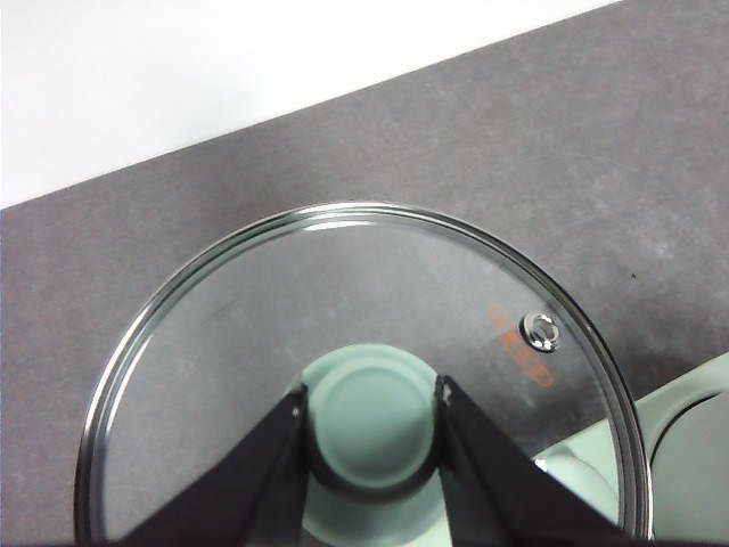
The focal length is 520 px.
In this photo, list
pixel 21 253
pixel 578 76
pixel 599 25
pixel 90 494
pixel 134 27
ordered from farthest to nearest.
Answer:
pixel 599 25
pixel 578 76
pixel 21 253
pixel 134 27
pixel 90 494

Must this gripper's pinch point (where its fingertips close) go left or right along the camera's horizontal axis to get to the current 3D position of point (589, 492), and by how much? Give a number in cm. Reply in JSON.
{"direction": "right", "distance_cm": 9.6}

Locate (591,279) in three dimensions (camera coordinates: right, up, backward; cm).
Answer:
(18.3, -0.5, -43.5)

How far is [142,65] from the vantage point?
0.40 metres

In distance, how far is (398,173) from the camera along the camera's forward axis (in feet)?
1.59

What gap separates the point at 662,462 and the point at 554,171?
27.4cm

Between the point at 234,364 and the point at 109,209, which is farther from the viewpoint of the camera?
the point at 109,209

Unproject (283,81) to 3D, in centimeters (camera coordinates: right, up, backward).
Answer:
(-8.3, 17.8, -47.9)

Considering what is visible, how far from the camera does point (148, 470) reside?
35.6 cm

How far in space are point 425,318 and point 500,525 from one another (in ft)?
1.11

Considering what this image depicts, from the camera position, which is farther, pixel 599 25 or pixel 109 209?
pixel 599 25

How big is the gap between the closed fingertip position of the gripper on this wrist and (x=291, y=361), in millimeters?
285

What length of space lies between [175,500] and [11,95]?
1.329 feet

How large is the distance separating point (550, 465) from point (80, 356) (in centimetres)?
34.2

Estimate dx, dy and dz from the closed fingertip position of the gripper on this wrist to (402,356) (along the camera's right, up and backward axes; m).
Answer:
(0.006, 0.011, 0.009)

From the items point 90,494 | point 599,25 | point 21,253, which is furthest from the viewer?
point 599,25

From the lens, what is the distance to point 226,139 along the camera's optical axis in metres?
0.50

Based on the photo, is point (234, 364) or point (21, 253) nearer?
point (234, 364)

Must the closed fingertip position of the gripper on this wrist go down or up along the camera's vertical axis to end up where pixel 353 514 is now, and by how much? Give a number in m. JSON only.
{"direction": "down", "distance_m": 0.019}

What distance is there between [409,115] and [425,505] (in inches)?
18.06

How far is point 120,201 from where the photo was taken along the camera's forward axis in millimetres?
459

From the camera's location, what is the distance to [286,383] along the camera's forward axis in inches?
15.61

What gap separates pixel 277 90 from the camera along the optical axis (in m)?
0.48

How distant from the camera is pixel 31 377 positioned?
38.5 centimetres

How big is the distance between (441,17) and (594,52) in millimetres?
180

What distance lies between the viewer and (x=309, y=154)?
1.611 feet

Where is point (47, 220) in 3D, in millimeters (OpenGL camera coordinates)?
(-280, 46, -447)
